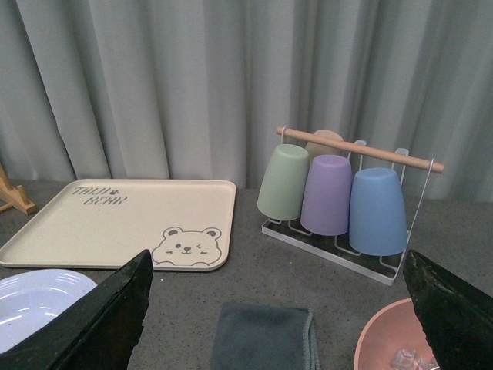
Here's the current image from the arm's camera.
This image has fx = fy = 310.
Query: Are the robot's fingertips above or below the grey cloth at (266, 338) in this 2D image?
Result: In the 2D image, the robot's fingertips are above the grey cloth at (266, 338).
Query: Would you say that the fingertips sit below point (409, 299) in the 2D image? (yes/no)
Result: No.
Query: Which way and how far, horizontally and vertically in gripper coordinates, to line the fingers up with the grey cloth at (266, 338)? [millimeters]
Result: Move 15 millimeters right and 267 millimeters down.
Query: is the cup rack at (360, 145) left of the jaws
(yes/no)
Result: No
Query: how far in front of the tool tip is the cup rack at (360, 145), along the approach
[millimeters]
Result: About 349 millimeters along the axis.
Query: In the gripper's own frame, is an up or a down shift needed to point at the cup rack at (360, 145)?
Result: You'd move down.
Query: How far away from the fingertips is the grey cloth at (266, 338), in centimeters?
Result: Approximately 30.6 centimeters.
